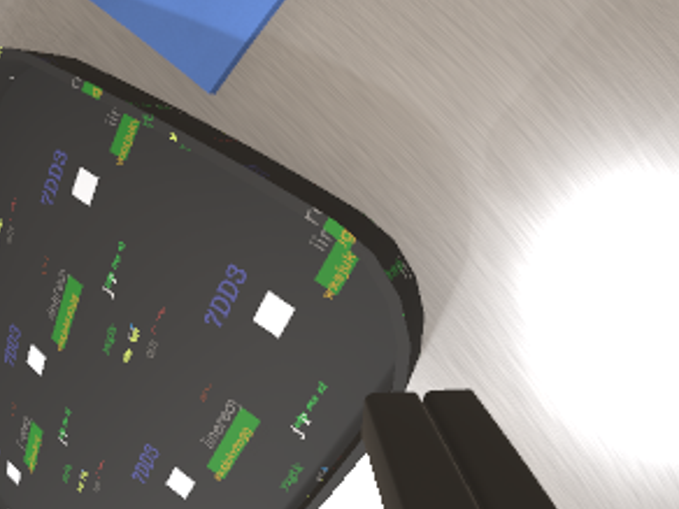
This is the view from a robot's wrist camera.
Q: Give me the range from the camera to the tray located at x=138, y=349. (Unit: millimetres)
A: That's 174 millimetres.
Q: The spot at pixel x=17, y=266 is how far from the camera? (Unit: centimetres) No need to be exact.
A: Looks like 19 centimetres.
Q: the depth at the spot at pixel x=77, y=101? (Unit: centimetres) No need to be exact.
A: Somewhere near 16 centimetres.
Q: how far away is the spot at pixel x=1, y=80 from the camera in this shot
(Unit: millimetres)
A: Close to 165 millimetres.
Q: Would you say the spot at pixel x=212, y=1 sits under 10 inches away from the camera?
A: Yes
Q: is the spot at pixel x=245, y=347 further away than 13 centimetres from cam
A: Yes
